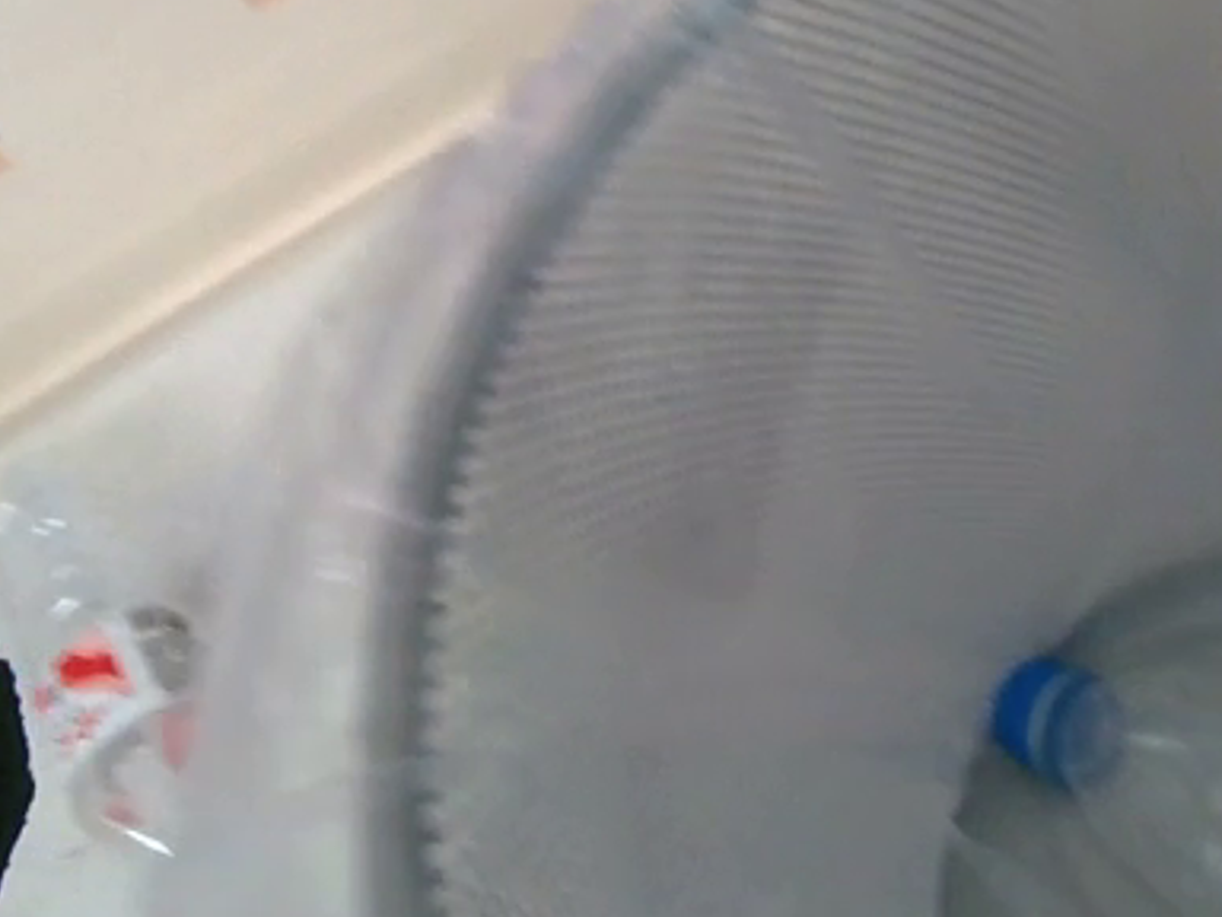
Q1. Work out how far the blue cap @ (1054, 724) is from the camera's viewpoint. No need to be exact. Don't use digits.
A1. Thirty-five centimetres

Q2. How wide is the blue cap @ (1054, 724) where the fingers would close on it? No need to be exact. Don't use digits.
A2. Four centimetres

